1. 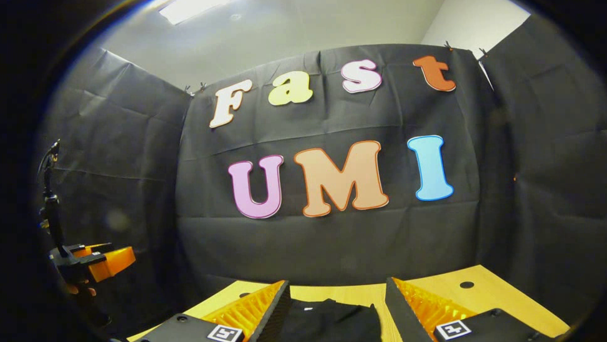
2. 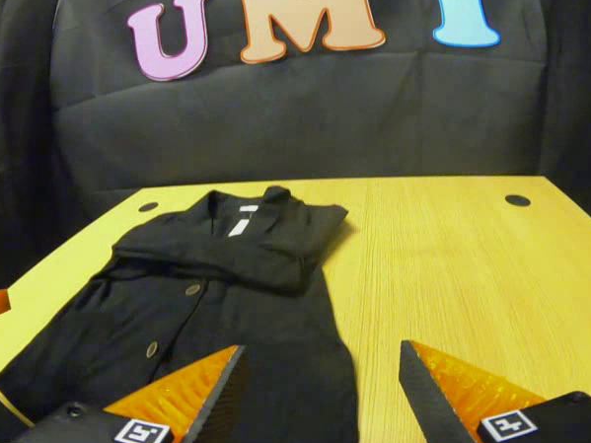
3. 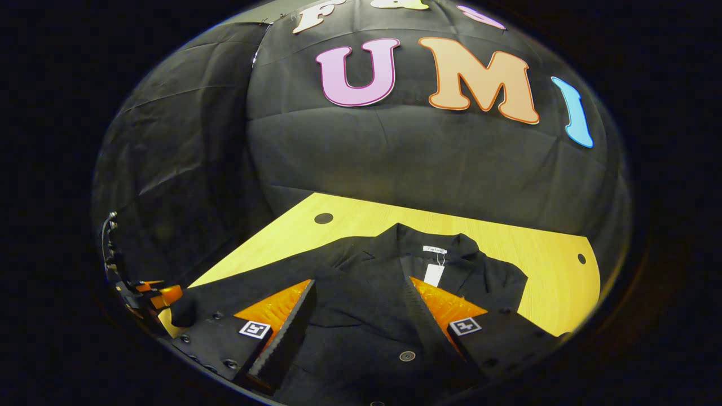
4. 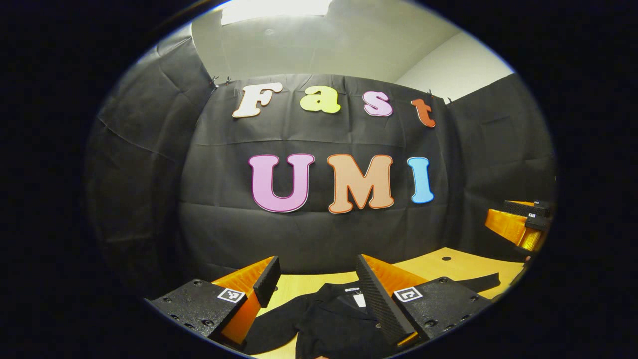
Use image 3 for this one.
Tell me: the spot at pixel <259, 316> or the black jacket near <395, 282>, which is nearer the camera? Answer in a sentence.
The spot at pixel <259, 316> is closer to the camera.
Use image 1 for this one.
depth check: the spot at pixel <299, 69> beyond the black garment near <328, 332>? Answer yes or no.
yes
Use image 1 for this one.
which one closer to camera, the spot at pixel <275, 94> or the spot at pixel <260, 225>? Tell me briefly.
The spot at pixel <260, 225>.
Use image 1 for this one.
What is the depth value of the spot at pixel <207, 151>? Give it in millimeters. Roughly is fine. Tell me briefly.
About 1035mm from the camera.
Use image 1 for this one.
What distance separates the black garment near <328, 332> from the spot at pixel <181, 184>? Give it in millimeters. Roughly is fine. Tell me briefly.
1090mm or so.
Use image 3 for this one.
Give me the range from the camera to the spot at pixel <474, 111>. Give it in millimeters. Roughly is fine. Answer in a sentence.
I'd say 353mm.
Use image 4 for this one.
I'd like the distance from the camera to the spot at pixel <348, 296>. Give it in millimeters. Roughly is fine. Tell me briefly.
About 382mm from the camera.
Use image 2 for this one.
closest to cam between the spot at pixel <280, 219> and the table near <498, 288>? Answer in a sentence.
I'd say the table near <498, 288>.
